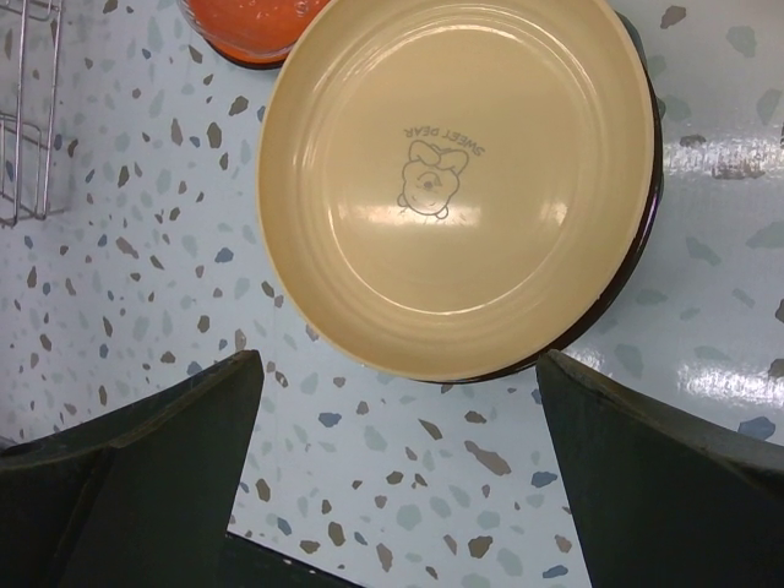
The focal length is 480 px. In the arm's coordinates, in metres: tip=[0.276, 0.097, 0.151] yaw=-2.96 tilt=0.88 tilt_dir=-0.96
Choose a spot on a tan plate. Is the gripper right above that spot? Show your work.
Tan plate: pixel (456, 159)
Going straight down, the gripper lands at: (482, 323)
Gap right in the picture ≈ -0.016 m
Gap up in the picture ≈ 0.077 m
Picture right, in the arm's axes = (cos(yaw), sin(yaw)) = (cos(-2.96), sin(-2.96)) = (-0.984, -0.181)
Picture up, in the arm's axes = (-sin(yaw), cos(yaw)) = (0.181, -0.984)
Move = gap right × picture right + gap up × picture up = -0.016 × (-0.984, -0.181) + 0.077 × (0.181, -0.984) = (0.030, -0.073) m
Target = tip + move = (0.276, 0.097) + (0.030, -0.073) = (0.306, 0.024) m
Length of the move = √(0.030² + (-0.073)²) = 0.079 m
Lined up (within 0.02 m)? 0.079 ≥ 0.02, so no
